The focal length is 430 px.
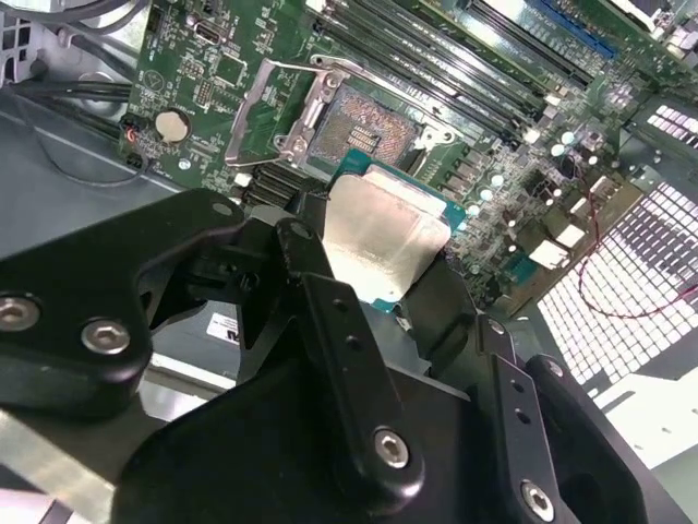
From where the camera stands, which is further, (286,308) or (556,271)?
(556,271)

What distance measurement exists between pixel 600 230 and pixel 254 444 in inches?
11.45

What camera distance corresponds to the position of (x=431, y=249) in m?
0.146

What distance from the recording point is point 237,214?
10.4cm

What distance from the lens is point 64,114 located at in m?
0.292

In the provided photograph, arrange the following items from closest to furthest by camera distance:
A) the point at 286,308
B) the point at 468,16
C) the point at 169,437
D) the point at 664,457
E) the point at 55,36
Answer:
the point at 169,437, the point at 286,308, the point at 468,16, the point at 55,36, the point at 664,457

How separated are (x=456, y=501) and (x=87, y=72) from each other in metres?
0.324

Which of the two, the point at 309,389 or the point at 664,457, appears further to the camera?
the point at 664,457

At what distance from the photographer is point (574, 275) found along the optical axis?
0.957ft

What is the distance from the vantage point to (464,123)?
27.7 cm

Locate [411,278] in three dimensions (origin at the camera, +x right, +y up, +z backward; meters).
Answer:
(0.023, -0.007, -0.153)

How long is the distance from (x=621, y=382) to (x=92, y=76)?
36.1 centimetres

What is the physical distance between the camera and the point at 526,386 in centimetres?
9.3

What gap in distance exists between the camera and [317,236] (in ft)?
0.372

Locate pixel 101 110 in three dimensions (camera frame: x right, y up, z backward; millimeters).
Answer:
(-167, 102, -292)

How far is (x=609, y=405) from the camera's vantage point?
0.226 meters

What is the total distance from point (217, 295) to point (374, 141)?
0.662 ft

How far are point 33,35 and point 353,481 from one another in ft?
1.058

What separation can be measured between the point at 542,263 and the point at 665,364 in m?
0.105

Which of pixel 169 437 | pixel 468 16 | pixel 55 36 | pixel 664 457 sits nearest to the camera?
pixel 169 437

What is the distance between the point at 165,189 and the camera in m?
0.298

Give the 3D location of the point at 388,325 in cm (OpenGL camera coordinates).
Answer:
(3.0, -4.8, -31.4)

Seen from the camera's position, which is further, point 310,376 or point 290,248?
point 290,248
